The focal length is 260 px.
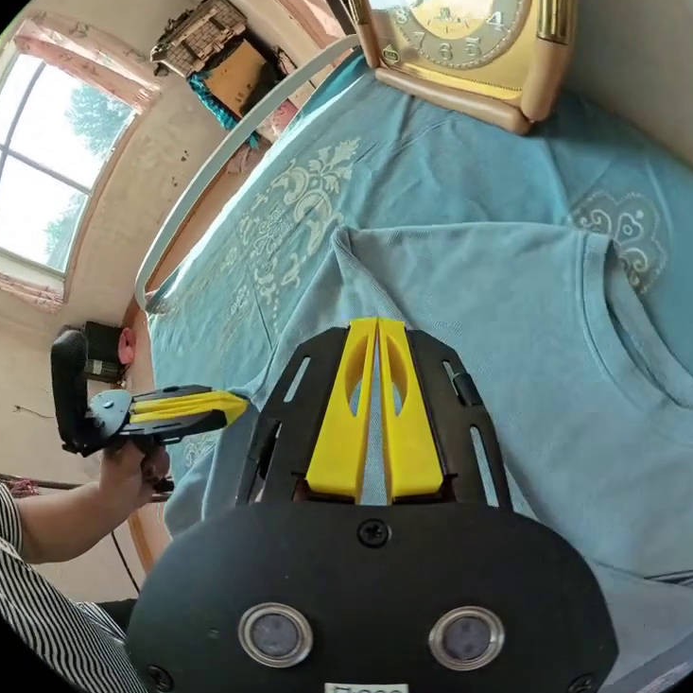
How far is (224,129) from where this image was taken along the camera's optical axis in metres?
2.455

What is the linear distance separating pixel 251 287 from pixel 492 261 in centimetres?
50.6

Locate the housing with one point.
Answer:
[372,624]

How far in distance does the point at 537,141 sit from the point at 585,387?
37.1 centimetres

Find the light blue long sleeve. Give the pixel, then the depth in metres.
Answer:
(523,359), 0.268 metres

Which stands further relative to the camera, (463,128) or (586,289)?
(463,128)

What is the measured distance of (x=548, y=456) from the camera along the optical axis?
23.2 centimetres

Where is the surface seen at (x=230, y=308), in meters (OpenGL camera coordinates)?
(-0.295, 0.091, -0.631)

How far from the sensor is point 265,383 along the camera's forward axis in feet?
1.594

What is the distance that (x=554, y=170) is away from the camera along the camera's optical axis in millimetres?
245

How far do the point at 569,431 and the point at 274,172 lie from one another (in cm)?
87.1

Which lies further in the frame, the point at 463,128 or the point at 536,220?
the point at 463,128

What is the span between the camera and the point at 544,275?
260 millimetres

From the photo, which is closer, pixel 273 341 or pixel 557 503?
pixel 557 503

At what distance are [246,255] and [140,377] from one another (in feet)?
13.322

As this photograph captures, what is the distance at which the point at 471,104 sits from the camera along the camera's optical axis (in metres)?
0.305

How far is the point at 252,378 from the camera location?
526 millimetres

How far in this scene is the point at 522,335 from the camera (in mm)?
272

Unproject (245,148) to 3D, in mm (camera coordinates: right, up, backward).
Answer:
(-1208, 2176, -2362)
